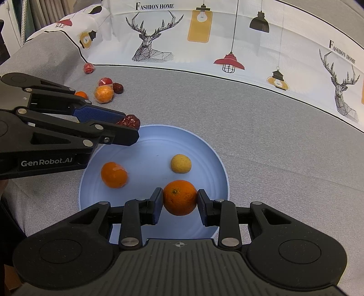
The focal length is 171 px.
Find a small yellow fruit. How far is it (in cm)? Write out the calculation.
Pixel: (181, 163)
Opposite edges: (170, 163), (191, 163)
Apparent size = 191 - 170 = 21 px
Actual size: about 2.9 cm
Depth = focal length * actual size / apparent size = 171 * 2.9 / 21 = 23.6 cm
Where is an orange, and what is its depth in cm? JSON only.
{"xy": [180, 197], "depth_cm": 14.5}
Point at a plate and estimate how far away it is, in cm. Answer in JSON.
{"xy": [145, 150], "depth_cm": 26.0}
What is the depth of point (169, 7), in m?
0.379
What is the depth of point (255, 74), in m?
0.378
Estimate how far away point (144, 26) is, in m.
0.430
